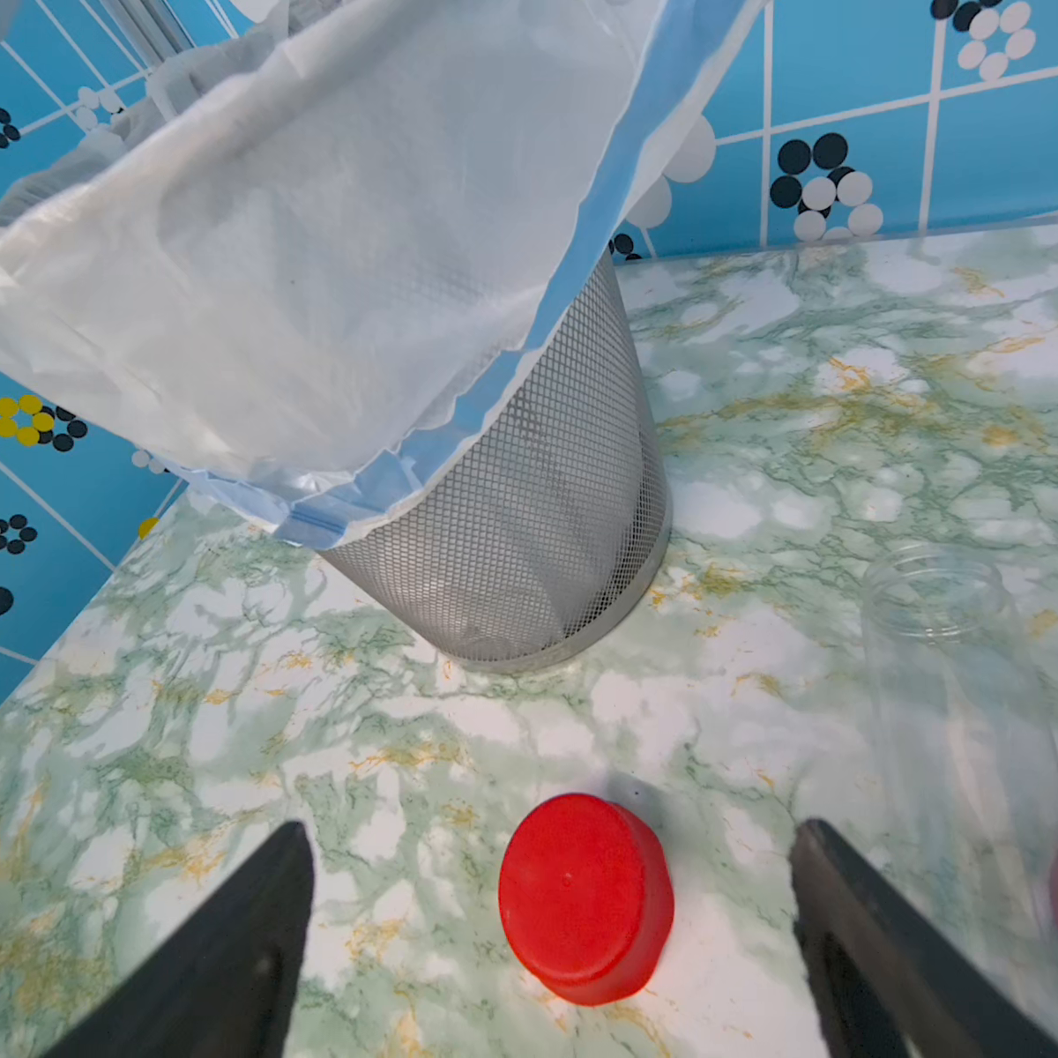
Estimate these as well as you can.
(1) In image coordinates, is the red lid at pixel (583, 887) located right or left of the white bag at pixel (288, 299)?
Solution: right
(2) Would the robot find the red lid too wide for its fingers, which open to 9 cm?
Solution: No
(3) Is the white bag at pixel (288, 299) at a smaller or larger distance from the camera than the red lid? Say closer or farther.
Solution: closer
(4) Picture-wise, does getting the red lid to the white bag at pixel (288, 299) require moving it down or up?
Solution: up
